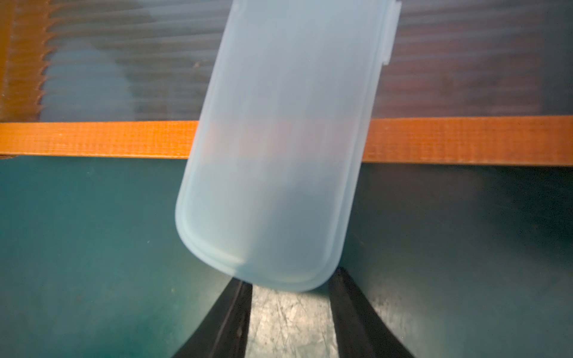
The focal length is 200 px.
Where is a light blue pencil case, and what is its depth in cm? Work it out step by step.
Location: (278, 155)
Endpoints: (201, 111), (363, 151)
Size in pixels = sqrt((363 - 201)**2 + (151 - 111)**2) = 167 px
Real size ~ 8.0 cm
Depth = focal length * real size / size in pixels = 200 * 8.0 / 167 = 9.6 cm
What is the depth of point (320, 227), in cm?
8.8
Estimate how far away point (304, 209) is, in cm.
8.8
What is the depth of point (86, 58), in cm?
14.7
